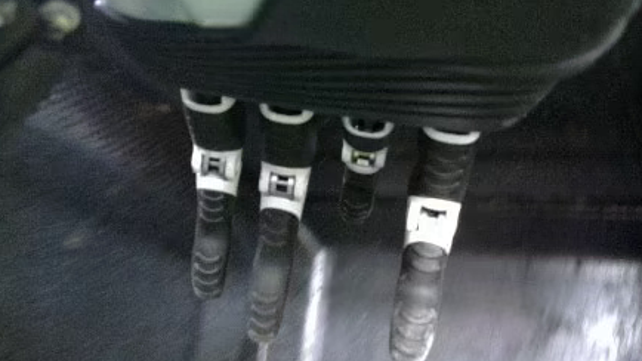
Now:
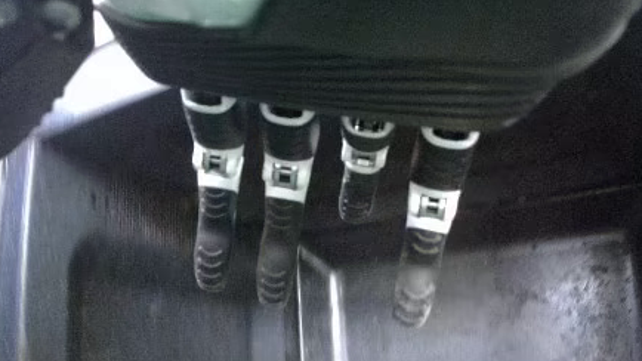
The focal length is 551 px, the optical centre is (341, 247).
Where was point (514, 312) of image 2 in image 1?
[539, 340]
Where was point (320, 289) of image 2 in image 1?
[302, 267]
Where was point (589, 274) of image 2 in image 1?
[640, 309]
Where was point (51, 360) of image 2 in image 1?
out of view
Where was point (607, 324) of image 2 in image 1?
out of view
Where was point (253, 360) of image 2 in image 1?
[202, 337]
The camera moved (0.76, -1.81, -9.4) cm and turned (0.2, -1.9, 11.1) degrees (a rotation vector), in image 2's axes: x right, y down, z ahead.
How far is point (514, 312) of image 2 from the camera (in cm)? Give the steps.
Match in image 1: (539, 340)
Lens distortion: too large to triangulate
Depth by eye ≈ 41.8 cm
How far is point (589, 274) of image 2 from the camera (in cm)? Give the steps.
Match in image 1: (640, 309)
Lens distortion: too large to triangulate
Depth by eye ≈ 39.7 cm
